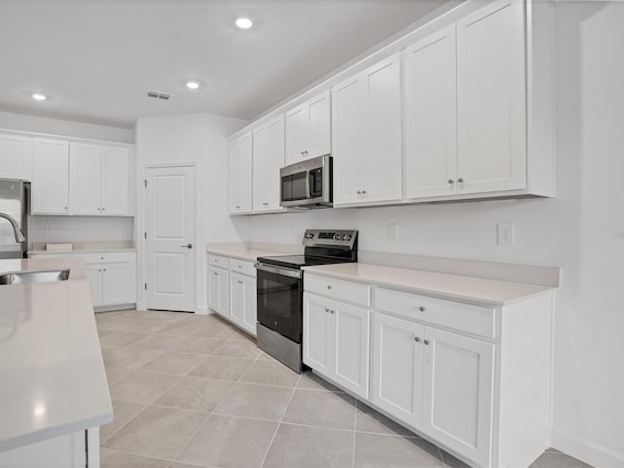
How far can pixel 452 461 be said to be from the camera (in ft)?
5.88

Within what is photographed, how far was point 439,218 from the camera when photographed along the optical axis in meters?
2.42

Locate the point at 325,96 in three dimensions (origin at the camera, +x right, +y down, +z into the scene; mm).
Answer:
(110, -1149, 2937)

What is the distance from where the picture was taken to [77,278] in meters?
1.98

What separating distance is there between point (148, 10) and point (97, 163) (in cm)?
298

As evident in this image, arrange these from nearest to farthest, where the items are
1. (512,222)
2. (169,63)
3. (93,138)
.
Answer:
1. (512,222)
2. (169,63)
3. (93,138)

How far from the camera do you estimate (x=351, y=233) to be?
10.1ft

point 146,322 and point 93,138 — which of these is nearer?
point 146,322

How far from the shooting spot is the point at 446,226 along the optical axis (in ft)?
7.80

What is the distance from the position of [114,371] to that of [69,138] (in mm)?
3342

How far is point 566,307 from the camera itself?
73.4 inches

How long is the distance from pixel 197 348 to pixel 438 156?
269cm

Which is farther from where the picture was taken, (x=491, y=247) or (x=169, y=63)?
(x=169, y=63)

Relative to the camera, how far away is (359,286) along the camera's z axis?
2.20 meters

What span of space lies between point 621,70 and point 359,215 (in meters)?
1.81

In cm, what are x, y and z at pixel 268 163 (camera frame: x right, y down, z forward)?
(-47, -76, 377)

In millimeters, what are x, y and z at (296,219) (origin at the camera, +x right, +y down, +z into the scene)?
(-183, -165, 3910)

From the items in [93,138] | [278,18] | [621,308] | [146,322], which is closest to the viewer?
[621,308]

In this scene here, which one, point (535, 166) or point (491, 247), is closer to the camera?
point (535, 166)

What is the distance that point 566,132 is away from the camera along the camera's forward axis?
6.11ft

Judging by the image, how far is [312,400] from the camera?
2377 millimetres

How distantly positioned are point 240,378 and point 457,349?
170 centimetres

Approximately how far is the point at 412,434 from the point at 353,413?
14.8 inches
